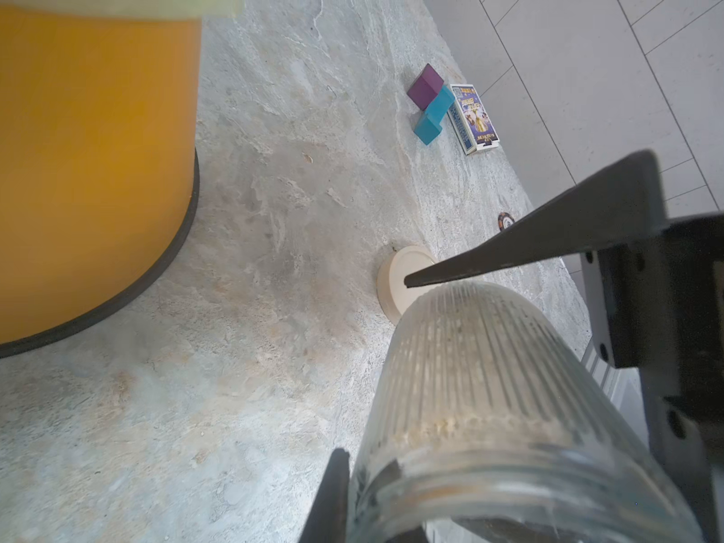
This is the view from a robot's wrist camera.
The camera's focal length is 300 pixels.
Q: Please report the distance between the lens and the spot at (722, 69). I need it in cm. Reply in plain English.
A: In camera coordinates, the spot at (722, 69) has a depth of 35.6cm.
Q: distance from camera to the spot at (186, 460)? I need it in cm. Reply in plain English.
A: The camera is separated from the spot at (186, 460) by 18.1cm.
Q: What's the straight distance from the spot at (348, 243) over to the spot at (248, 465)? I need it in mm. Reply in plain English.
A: The vector from the spot at (348, 243) to the spot at (248, 465) has a length of 181mm.
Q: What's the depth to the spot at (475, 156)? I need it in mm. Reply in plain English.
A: From where the picture was taken, the spot at (475, 156) is about 442mm away.
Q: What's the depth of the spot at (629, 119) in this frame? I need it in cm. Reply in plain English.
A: From where the picture was taken, the spot at (629, 119) is about 42.3cm away.
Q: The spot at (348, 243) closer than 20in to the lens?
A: Yes.
